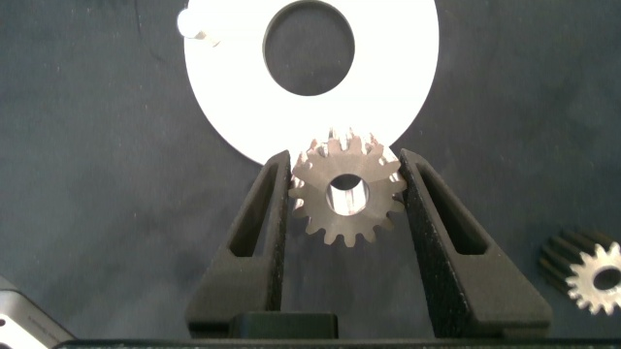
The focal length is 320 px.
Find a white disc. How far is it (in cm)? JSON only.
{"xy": [268, 120], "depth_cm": 18.4}
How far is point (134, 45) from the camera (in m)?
0.183
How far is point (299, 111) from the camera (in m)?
0.180
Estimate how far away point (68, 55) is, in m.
0.187
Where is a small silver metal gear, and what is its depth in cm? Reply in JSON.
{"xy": [350, 203], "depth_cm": 11.8}
